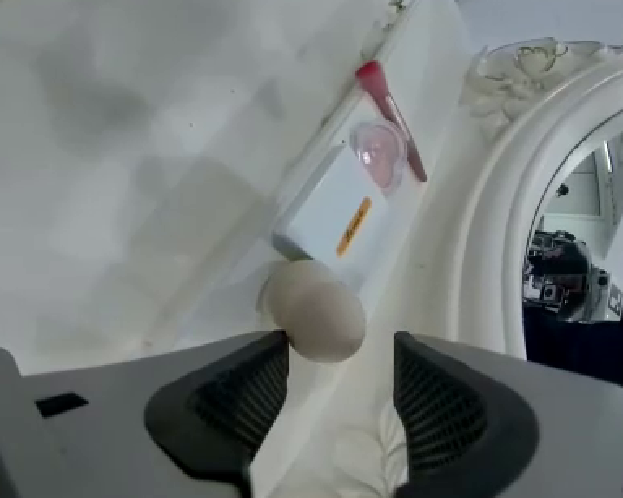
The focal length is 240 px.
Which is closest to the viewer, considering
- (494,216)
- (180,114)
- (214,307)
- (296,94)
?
(214,307)

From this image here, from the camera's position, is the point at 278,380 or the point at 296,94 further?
the point at 296,94

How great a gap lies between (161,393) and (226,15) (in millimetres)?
265

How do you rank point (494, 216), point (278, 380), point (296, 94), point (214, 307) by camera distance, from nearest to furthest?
point (278, 380) → point (214, 307) → point (494, 216) → point (296, 94)

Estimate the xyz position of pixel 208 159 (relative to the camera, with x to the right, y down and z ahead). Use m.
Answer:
(-0.085, -0.070, 0.186)

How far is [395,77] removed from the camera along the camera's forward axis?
0.166 metres

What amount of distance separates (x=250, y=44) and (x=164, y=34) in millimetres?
77

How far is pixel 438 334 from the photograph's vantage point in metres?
0.138

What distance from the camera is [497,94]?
20.5cm

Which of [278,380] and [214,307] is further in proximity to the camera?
[214,307]

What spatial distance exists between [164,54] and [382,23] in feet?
0.909

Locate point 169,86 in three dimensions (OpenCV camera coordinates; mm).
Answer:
(-113, -120, 154)

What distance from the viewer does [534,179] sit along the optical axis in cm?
13.6

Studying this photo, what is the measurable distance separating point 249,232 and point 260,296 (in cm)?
3.4

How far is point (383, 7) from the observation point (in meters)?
0.263

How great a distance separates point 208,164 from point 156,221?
60 millimetres

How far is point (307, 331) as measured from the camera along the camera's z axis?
107 mm

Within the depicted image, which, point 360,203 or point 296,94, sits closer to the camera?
point 360,203

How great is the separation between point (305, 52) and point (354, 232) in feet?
0.690

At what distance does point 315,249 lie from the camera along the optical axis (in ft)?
0.443

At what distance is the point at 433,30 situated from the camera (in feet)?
0.651

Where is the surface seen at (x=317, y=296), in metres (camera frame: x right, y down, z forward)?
(0.002, 0.021, 0.110)

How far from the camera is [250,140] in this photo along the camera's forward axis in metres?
0.203
